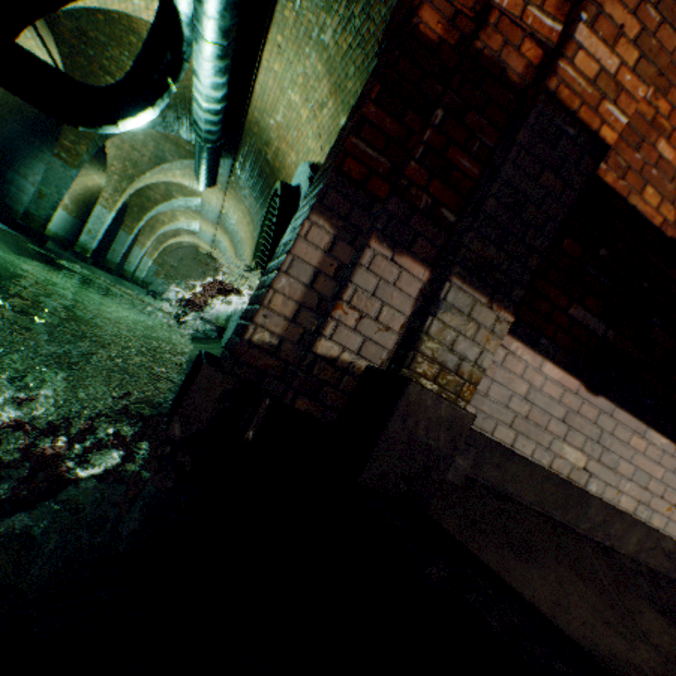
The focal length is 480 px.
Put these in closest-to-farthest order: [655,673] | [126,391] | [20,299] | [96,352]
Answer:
[655,673]
[126,391]
[96,352]
[20,299]

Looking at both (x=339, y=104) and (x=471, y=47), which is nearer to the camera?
(x=471, y=47)

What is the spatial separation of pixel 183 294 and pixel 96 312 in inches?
1137

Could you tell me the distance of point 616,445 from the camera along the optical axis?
2.91 m

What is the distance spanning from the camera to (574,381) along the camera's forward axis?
2.79 metres

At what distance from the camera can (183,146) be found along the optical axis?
14596mm

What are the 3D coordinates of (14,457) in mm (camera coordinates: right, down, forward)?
(-944, 354, 1405)

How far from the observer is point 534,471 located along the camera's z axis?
8.61 feet

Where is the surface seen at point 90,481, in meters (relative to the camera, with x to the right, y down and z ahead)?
(-0.74, 0.44, 1.43)

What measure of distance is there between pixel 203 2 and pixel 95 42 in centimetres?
580

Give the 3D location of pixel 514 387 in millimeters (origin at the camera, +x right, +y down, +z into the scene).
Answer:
(1005, 285, 2671)

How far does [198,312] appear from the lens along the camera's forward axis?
36104mm

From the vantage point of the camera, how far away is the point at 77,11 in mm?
9716

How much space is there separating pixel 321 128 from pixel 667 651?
740 centimetres

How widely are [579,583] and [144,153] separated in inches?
646

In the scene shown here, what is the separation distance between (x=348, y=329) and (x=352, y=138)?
3.04ft

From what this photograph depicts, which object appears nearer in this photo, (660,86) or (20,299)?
(660,86)

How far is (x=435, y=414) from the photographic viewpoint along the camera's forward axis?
1.87 metres

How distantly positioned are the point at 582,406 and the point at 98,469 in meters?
2.58

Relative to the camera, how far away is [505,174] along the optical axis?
7.72ft

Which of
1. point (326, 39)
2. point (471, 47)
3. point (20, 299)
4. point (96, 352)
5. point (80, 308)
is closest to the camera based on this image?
point (471, 47)

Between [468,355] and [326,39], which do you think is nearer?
[468,355]

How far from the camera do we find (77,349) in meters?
4.19
